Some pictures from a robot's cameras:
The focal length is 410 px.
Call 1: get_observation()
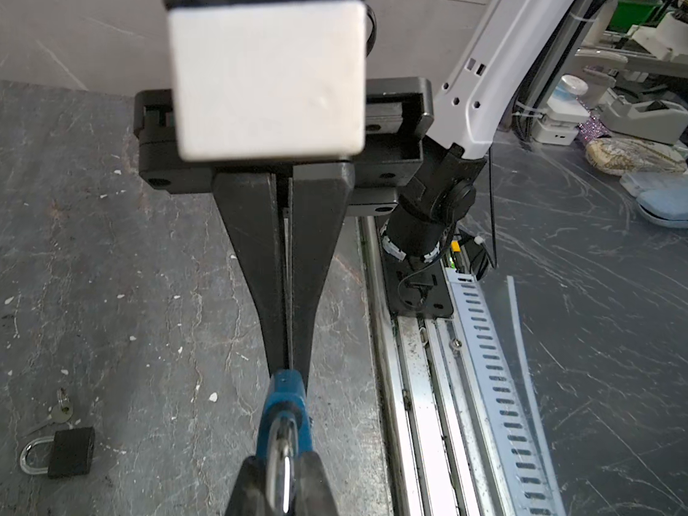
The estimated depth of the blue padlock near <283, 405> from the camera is 4 inches.
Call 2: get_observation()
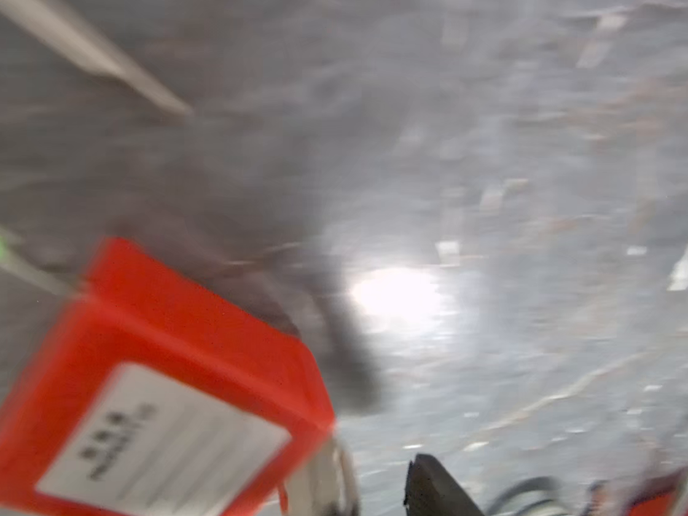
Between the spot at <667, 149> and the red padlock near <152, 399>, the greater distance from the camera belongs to the spot at <667, 149>.
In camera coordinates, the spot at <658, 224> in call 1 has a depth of 27 inches.
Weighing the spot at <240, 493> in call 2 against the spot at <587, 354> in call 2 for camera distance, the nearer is the spot at <240, 493> in call 2.
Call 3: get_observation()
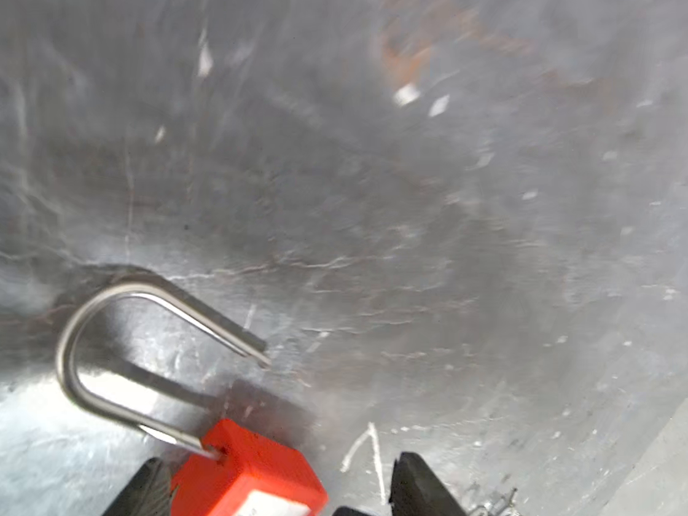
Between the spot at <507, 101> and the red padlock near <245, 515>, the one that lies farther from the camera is the spot at <507, 101>.
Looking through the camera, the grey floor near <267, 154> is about 4 inches away.
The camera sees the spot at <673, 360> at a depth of 21 inches.
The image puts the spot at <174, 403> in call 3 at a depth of 4 inches.
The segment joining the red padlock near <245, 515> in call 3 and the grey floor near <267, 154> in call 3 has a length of 4 inches.
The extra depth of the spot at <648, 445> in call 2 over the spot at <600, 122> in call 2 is 3 inches.
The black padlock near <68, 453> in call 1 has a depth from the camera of 11 inches.
